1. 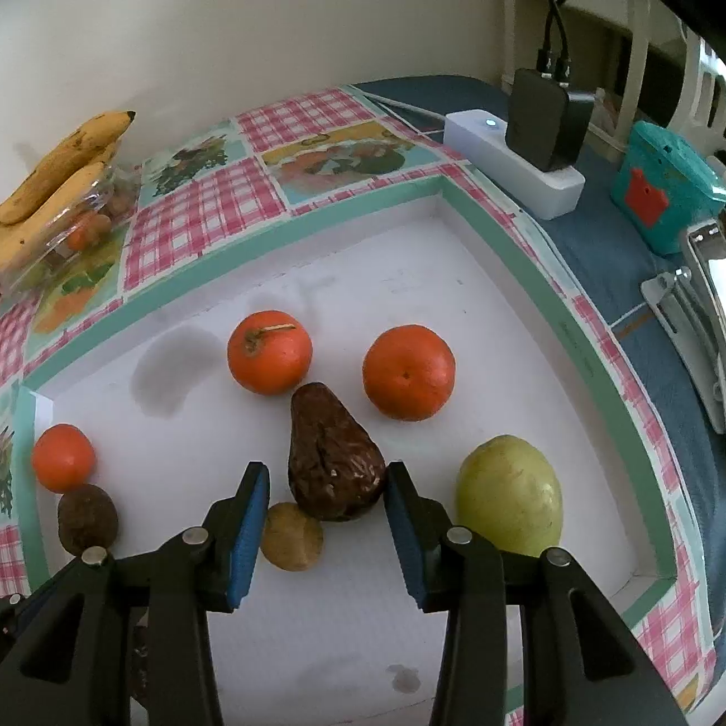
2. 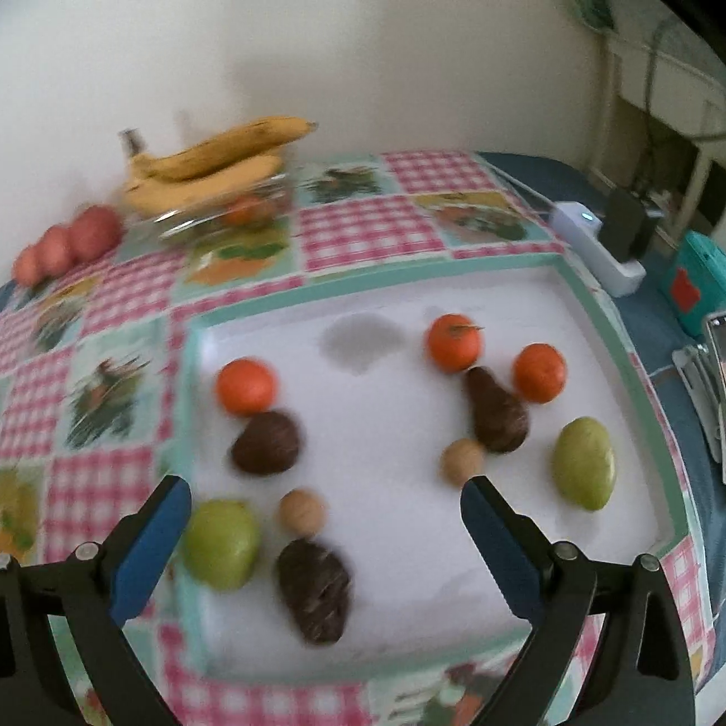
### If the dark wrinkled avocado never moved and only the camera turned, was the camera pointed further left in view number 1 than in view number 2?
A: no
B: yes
A

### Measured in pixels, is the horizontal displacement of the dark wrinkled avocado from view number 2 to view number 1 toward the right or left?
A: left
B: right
A

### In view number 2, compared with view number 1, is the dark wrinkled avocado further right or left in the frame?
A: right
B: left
A

